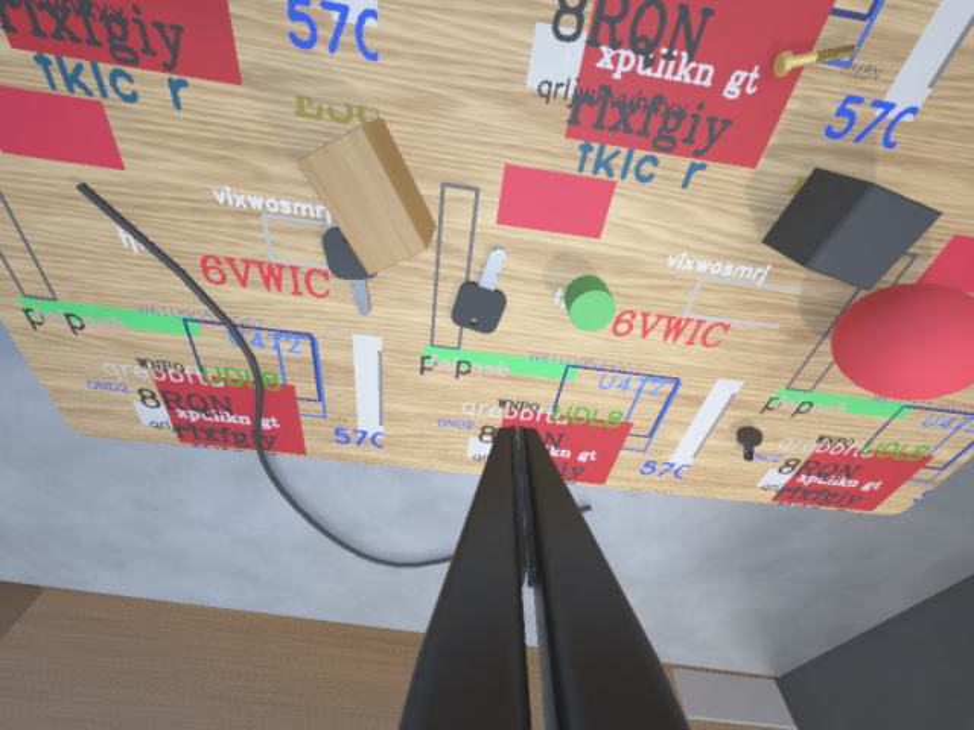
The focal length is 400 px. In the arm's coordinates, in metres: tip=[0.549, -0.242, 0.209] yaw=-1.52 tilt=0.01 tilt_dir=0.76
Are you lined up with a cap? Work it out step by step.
Cap: at (589, 303)
Where the gripper would land: (504, 268)
Gap right in the image ≈ 0.042 m
Gap up in the image ≈ -0.008 m
Image right, in the arm's axes = (cos(yaw), sin(yaw)) = (cos(-1.52), sin(-1.52)) = (0.051, -0.999)
Image up, in the arm's axes = (-sin(yaw), cos(yaw)) = (0.999, 0.051)
Move = gap right × image right + gap up × image up = 0.042 × (0.051, -0.999) + (-0.008) × (0.999, 0.051) = (-0.006, -0.042) m
New position = tip + move = (0.549, -0.242) + (-0.006, -0.042) = (0.543, -0.284) m
Length of the move = √((-0.006)² + (-0.042)²) = 0.042 m
Lined up (within 0.02 m)? 0.042 ≥ 0.02, so no
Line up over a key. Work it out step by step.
Key: at (481, 298)
Where the gripper would land: (504, 268)
Gap right in the image ≈ -0.011 m
Gap up in the image ≈ -0.015 m
Image right, in the arm's axes = (cos(yaw), sin(yaw)) = (cos(-1.52), sin(-1.52)) = (0.051, -0.999)
Image up, in the arm's axes = (-sin(yaw), cos(yaw)) = (0.999, 0.051)
Move = gap right × image right + gap up × image up = -0.011 × (0.051, -0.999) + (-0.015) × (0.999, 0.051) = (-0.016, 0.010) m
New position = tip + move = (0.549, -0.242) + (-0.016, 0.010) = (0.533, -0.232) m
Length of the move = √((-0.016)² + 0.010²) = 0.019 m
Already lined up (within 0.02 m)? 0.019 < 0.02, so yes
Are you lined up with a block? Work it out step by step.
Block: at (370, 195)
Where the gripper would land: (504, 268)
Gap right in the image ≈ -0.054 m
Gap up in the image ≈ 0.042 m
Image right, in the arm's axes = (cos(yaw), sin(yaw)) = (cos(-1.52), sin(-1.52)) = (0.051, -0.999)
Image up, in the arm's axes = (-sin(yaw), cos(yaw)) = (0.999, 0.051)
Move = gap right × image right + gap up × image up = -0.054 × (0.051, -0.999) + 0.042 × (0.999, 0.051) = (0.039, 0.056) m
New position = tip + move = (0.549, -0.242) + (0.039, 0.056) = (0.588, -0.186) m
Length of the move = √(0.039² + 0.056²) = 0.068 m
Lined up (within 0.02 m)? 0.068 ≥ 0.02, so no
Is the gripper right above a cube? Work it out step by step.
Cube: at (848, 227)
Where the gripper would land: (504, 268)
Gap right in the image ≈ 0.132 m
Gap up in the image ≈ 0.035 m
Image right, in the arm's axes = (cos(yaw), sin(yaw)) = (cos(-1.52), sin(-1.52)) = (0.051, -0.999)
Image up, in the arm's axes = (-sin(yaw), cos(yaw)) = (0.999, 0.051)
Move = gap right × image right + gap up × image up = 0.132 × (0.051, -0.999) + 0.035 × (0.999, 0.051) = (0.042, -0.130) m
New position = tip + move = (0.549, -0.242) + (0.042, -0.130) = (0.591, -0.372) m
Length of the move = √(0.042² + (-0.130)²) = 0.137 m
Lined up (within 0.02 m)? 0.137 ≥ 0.02, so no
